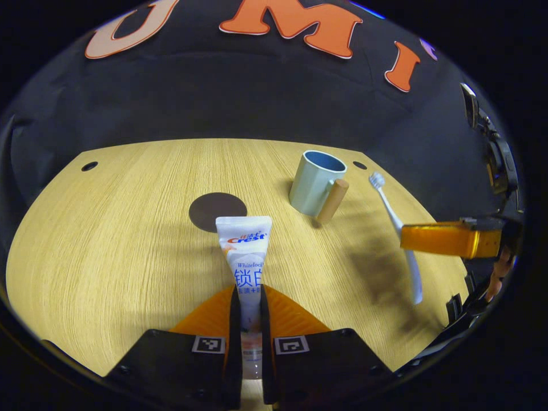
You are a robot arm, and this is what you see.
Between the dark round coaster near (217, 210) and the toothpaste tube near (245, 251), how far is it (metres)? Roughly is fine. About 0.17 metres, straight-line.
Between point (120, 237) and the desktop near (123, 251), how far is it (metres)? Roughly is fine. About 0.03 metres, straight-line.
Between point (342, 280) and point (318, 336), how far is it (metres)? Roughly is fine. About 0.19 metres, straight-line.
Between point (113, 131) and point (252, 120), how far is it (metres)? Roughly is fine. About 0.44 metres, straight-line.
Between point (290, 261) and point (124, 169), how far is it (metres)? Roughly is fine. About 0.43 metres, straight-line.
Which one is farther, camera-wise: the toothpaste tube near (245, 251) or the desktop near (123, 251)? Farther: the desktop
